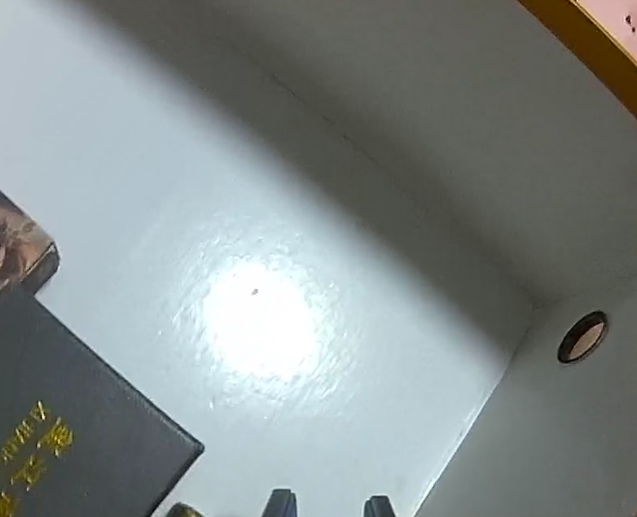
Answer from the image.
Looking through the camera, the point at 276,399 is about 8 in away.
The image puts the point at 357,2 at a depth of 8 in.
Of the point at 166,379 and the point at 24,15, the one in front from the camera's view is the point at 166,379.
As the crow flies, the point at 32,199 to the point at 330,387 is 5 in.
